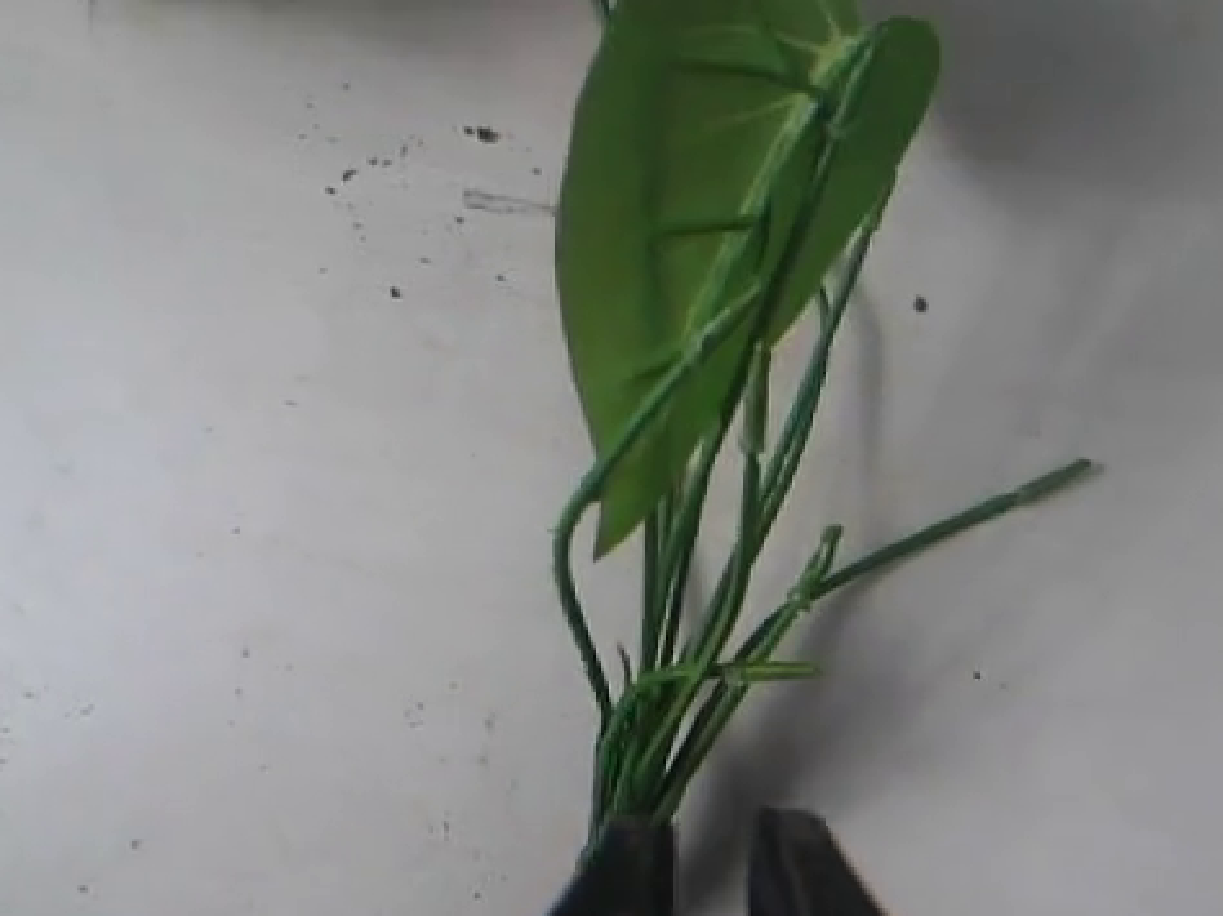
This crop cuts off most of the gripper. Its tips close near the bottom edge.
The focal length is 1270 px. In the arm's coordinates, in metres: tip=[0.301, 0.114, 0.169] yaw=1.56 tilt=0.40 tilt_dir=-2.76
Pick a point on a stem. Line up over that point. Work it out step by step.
Stem: pixel (674, 700)
Going straight down, the gripper lands at: (826, 706)
Gap right in the image ≈ -0.030 m
Gap up in the image ≈ 0.005 m
Image right, in the arm's axes = (cos(yaw), sin(yaw)) = (cos(1.56), sin(1.56)) = (0.011, 1.000)
Image up, in the arm's axes = (-sin(yaw), cos(yaw)) = (-1.000, 0.011)
Move = gap right * image right + gap up * image up = -0.030 * (0.011, 1.000) + 0.005 * (-1.000, 0.011) = (-0.005, -0.030) m
New position = tip + move = (0.301, 0.114) + (-0.005, -0.030) = (0.296, 0.084) m
Length of the move = sqrt((-0.005)^2 + (-0.030)^2) = 0.030 m
Already lined up (within 0.02 m)? 0.030 >= 0.02, so no
